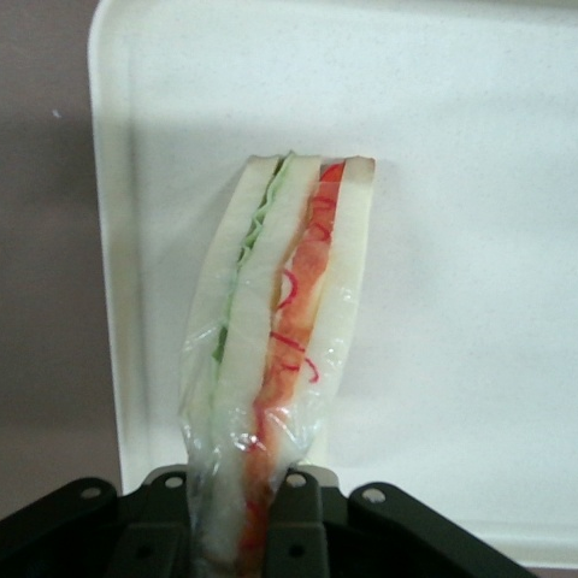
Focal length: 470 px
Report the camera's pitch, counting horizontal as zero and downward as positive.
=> Roughly 69°.
